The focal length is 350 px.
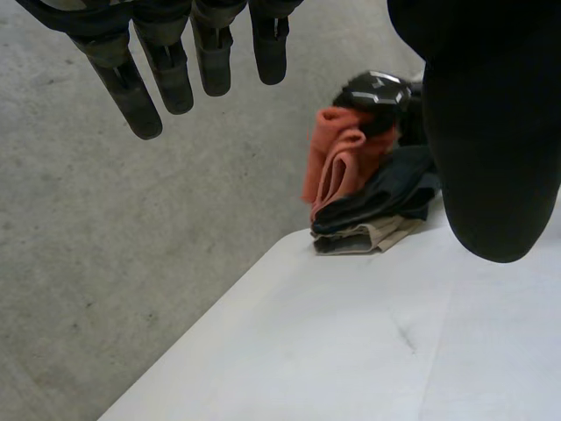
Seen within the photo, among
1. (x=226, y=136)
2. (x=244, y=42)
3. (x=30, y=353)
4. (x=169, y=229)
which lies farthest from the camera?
(x=244, y=42)

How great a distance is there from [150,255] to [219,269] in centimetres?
17.6

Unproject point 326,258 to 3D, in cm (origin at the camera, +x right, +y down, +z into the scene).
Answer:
(8.9, 8.9, 68.3)

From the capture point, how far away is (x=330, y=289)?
1.838 ft

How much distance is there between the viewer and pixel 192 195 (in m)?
0.827

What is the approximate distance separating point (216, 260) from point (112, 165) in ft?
1.027

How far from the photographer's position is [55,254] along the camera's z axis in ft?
1.964

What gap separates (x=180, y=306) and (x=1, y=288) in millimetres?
312

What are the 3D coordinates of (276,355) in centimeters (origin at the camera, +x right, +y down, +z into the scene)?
(-0.7, 19.6, 47.2)

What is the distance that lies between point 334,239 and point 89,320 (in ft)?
1.563

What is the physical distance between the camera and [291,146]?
3.728ft

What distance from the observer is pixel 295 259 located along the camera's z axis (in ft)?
2.525

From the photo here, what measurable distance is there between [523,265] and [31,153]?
77.0 cm

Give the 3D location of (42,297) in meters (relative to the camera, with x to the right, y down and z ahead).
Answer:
(-0.400, 0.141, 0.571)

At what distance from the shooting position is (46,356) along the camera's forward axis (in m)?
0.558

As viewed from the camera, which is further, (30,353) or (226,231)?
(226,231)

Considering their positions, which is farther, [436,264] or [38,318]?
[38,318]

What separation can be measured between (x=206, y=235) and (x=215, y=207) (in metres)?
0.078

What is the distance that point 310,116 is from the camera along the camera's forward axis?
4.128ft

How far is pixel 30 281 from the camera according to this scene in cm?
56.4

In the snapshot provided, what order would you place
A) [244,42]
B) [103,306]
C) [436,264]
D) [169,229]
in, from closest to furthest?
[436,264] → [103,306] → [169,229] → [244,42]

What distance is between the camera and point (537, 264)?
0.372 metres

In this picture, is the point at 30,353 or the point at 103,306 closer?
the point at 30,353
